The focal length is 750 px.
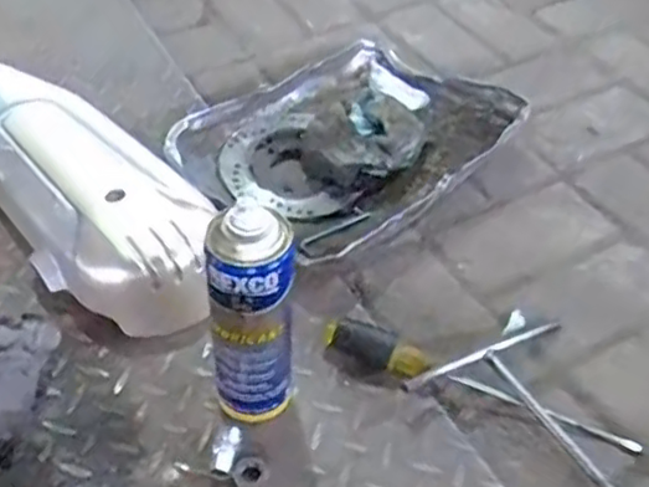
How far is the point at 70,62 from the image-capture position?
103.3 centimetres

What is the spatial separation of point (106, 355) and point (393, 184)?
373 mm

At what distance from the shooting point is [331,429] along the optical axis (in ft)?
2.14

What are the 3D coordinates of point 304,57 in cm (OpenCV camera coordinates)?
(-2.7, -25.5, 103.2)

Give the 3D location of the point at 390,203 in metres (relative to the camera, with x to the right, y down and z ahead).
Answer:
(0.075, -0.046, 0.858)

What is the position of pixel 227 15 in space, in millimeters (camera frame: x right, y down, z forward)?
(-150, -353, 1162)

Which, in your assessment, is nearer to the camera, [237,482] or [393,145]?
[237,482]

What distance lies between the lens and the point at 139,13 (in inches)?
42.80

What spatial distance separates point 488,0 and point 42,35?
669mm

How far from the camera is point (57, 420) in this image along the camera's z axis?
646mm

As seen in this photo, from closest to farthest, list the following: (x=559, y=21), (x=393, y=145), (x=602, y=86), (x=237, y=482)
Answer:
(x=237, y=482), (x=393, y=145), (x=602, y=86), (x=559, y=21)

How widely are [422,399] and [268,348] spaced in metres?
0.17

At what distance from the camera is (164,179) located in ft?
2.51

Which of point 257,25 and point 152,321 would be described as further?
point 257,25

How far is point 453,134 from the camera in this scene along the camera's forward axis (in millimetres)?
985

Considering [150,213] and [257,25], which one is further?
[257,25]

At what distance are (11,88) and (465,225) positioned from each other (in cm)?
55.7

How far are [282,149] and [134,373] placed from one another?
0.33 meters

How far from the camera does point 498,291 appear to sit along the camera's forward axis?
79.3cm

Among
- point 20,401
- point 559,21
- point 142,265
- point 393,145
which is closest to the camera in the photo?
point 20,401

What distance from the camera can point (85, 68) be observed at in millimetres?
1033

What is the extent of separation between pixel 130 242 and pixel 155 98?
38.3 centimetres

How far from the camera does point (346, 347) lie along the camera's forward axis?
70.1 cm
